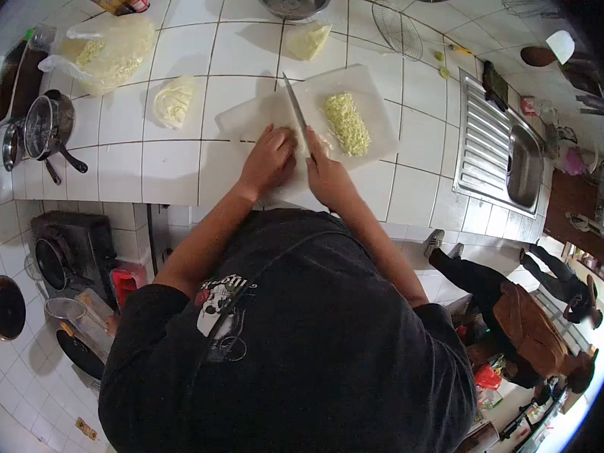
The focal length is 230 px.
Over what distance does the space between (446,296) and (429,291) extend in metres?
0.351

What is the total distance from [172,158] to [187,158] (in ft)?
0.138

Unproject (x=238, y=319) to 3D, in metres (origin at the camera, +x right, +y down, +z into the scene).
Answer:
(-0.054, 0.082, 0.185)

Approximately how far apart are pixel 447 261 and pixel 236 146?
6.071 ft

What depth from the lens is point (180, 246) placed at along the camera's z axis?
360 mm

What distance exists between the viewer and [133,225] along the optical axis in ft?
2.178

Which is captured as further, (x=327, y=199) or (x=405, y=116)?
(x=405, y=116)

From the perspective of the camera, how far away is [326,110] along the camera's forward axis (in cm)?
47.2

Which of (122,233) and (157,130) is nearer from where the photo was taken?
(157,130)

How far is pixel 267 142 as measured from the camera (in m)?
0.436

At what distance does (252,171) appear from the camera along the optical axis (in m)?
0.440

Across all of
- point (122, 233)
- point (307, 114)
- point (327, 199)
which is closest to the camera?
point (327, 199)

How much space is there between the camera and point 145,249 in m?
0.753

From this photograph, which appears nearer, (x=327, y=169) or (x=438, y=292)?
(x=327, y=169)

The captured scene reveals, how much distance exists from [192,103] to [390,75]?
48.1 cm

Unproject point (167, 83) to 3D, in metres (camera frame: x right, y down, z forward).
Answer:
(-0.303, -0.342, 0.398)

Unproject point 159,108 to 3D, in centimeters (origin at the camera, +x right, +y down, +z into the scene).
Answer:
(-30.6, -26.5, 39.1)

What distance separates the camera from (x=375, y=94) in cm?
47.7

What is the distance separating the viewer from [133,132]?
16.54 inches

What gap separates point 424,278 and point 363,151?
5.054 feet

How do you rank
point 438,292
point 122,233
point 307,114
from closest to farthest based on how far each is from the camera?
point 307,114
point 122,233
point 438,292

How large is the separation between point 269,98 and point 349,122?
183mm

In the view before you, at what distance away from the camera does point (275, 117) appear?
0.466m
